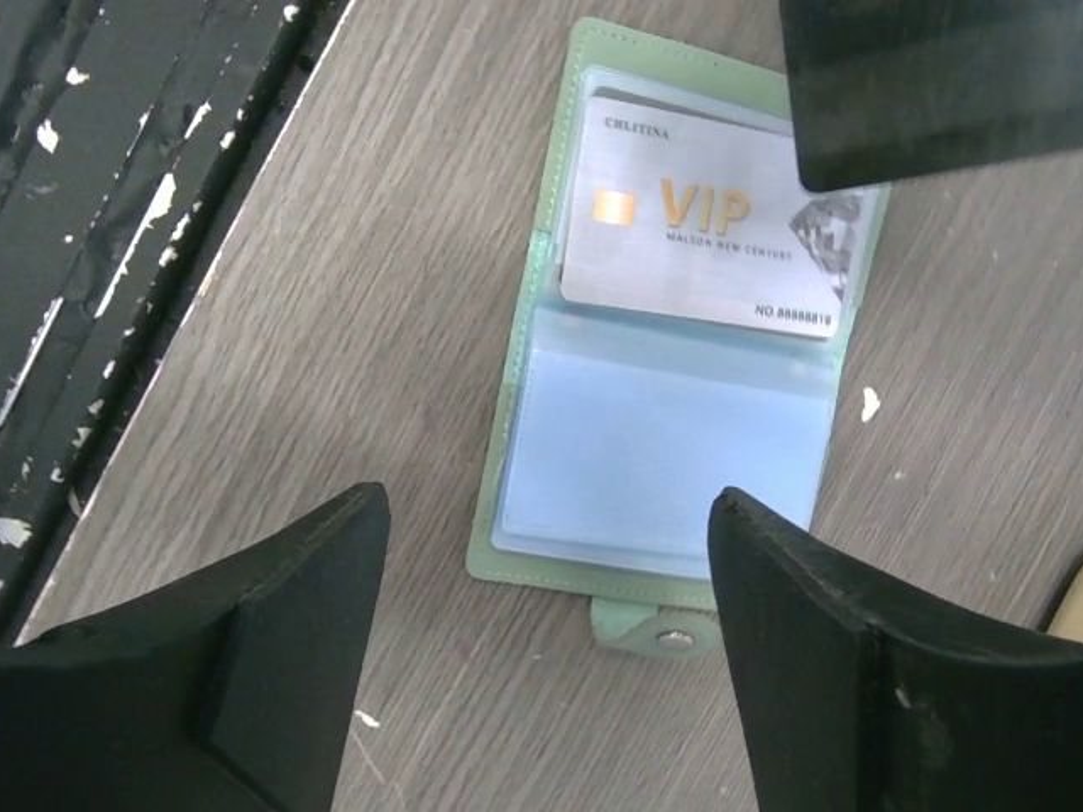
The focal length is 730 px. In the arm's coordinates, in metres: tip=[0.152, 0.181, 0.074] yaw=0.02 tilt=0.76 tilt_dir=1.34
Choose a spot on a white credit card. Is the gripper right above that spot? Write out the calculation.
White credit card: at (701, 237)
Going straight down, the gripper lands at: (496, 450)
Offset right in the picture ≈ 0.059 m
Offset up in the picture ≈ 0.060 m
Picture right, in the arm's axes = (cos(yaw), sin(yaw)) = (cos(0.02), sin(0.02)) = (1.000, 0.020)
Picture up, in the arm's axes = (-sin(yaw), cos(yaw)) = (-0.020, 1.000)
Move = offset right · picture right + offset up · picture up = 0.059 · (1.000, 0.020) + 0.060 · (-0.020, 1.000) = (0.058, 0.061) m
Goal = tip + move = (0.152, 0.181) + (0.058, 0.061) = (0.210, 0.242) m
Distance to move = √(0.058² + 0.061²) = 0.084 m
Lined up (within 0.02 m)? 0.084 ≥ 0.02, so no
